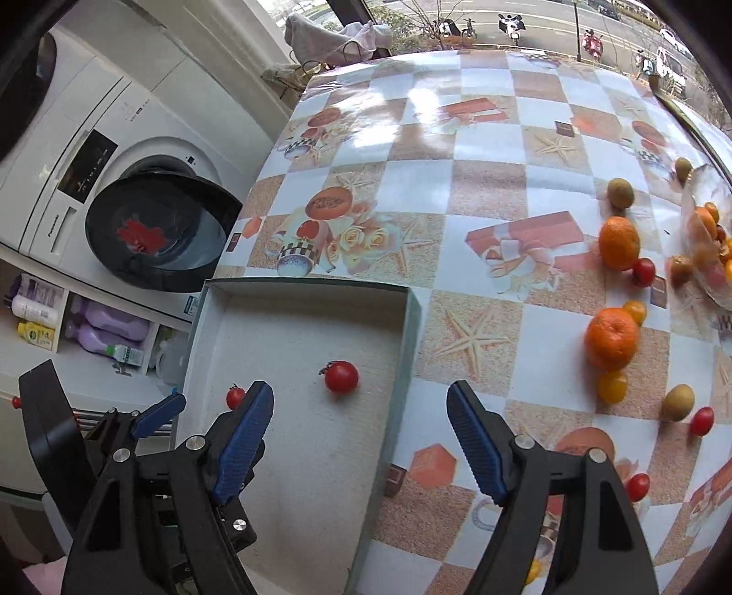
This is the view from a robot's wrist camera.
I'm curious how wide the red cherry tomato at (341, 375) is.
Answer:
2.3 cm
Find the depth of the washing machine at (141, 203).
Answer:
41.6 cm
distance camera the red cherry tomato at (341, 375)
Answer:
17.9 cm
